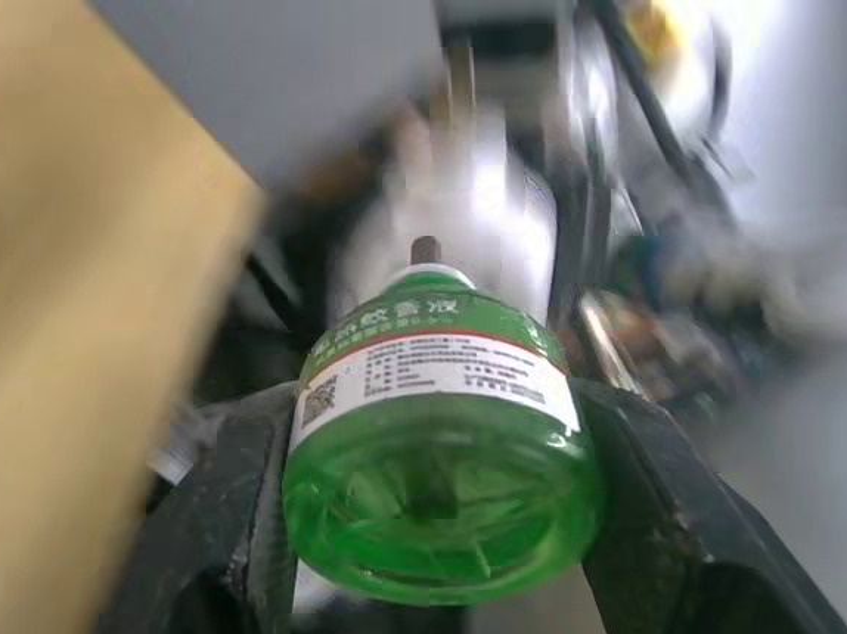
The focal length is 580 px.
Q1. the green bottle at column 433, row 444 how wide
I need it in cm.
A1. Approximately 4.6 cm.

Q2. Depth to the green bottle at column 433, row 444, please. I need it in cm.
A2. Roughly 6.7 cm from the viewpoint.

